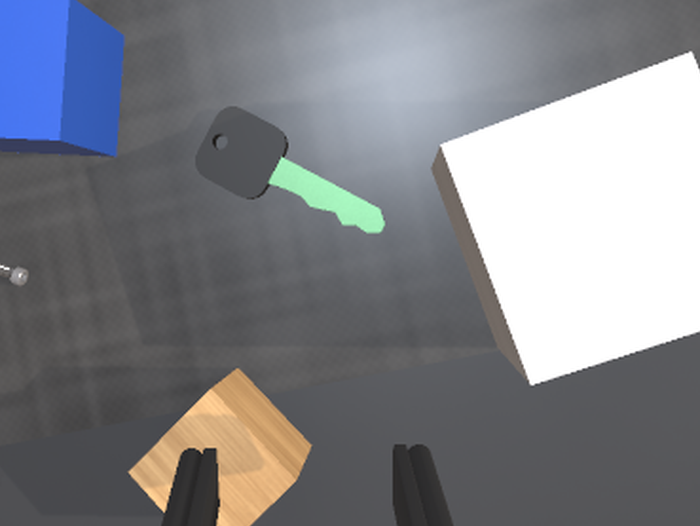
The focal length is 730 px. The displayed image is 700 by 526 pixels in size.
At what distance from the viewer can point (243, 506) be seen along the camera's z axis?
16.3 cm

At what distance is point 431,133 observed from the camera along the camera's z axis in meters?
0.184

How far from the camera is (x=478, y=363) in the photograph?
0.609ft

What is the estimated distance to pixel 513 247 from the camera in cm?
13.7

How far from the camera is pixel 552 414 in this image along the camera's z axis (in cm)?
18.5

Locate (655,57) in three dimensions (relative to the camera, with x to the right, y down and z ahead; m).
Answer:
(0.073, -0.050, 0.180)

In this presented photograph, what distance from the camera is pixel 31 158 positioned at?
19.2cm

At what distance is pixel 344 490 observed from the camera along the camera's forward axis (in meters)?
0.189

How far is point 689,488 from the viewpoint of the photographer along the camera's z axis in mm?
183

